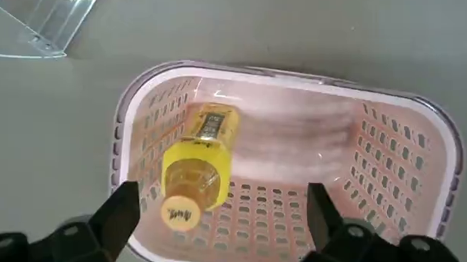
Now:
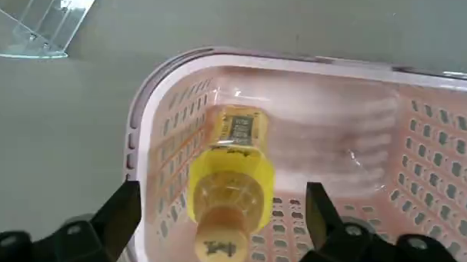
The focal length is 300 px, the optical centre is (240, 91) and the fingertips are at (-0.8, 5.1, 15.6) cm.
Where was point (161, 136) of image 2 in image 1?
[142, 129]
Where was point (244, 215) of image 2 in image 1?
[201, 192]
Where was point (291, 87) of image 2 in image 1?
[261, 91]
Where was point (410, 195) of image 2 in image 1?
[358, 185]
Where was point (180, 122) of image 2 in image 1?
[160, 117]
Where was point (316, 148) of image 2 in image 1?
[283, 143]
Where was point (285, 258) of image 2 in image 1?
[245, 233]
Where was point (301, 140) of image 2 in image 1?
[269, 136]
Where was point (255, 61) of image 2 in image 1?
[224, 73]
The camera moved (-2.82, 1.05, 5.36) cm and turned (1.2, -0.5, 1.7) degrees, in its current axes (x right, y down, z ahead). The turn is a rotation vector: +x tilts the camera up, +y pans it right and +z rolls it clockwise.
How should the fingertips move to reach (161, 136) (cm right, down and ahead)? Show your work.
Same point in image 1: (142, 129)
Lens distortion: small
Without the rotation = (142, 129) rotated by (-1.2, 0.5, -1.7) degrees = (146, 138)
Shift in x = 146 − 161 = -15 px
Pixels from centre = 146 − 240 = -94 px
Depth = (focal length × move right − pixels from centre × move ahead) / shift = (300 × (-2.82) − (-94) × 5.36) / (-15) = (-846 − (-503.84)) / (-15) = -342.16 / (-15) = 22.8 cm
Right of the camera = (x − centre x) × depth / focal length = (161 − 240) × 22.8 / 300 = -6.0 cm
Down from the camera = (y − centre y) × depth / focal length = (136 − 91) × 22.8 / 300 = 3.4 cm
Offset = (right, down, depth) − fingertips = (-6.0, 3.4, 22.8) − (-0.8, 5.1, 15.6) = (-5.2, -1.7, 7.2) cm
Would the fingertips close on that exact spot? no
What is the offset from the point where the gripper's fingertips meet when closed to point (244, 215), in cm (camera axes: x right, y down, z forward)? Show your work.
Same point in image 1: (201, 192)
Lens distortion: small
Without the rotation = (201, 192) rotated by (-1.2, 0.5, -1.7) degrees = (207, 200)
Shift in x = 207 − 244 = -37 px
Pixels from centre = 207 − 240 = -33 px
Depth = (focal length × move right − pixels from centre × move ahead) / shift = (300 × (-2.82) − (-33) × 5.36) / (-37) = (-846 − (-176.88)) / (-37) = -669.12 / (-37) = 18.1 cm
Right of the camera = (x − centre x) × depth / focal length = (244 − 240) × 18.1 / 300 = 0.2 cm
Down from the camera = (y − centre y) × depth / focal length = (215 − 91) × 18.1 / 300 = 7.5 cm
Offset = (right, down, depth) − fingertips = (0.2, 7.5, 18.1) − (-0.8, 5.1, 15.6) = (1.0, 2.4, 2.5) cm
Would the fingertips close on that exact spot? no
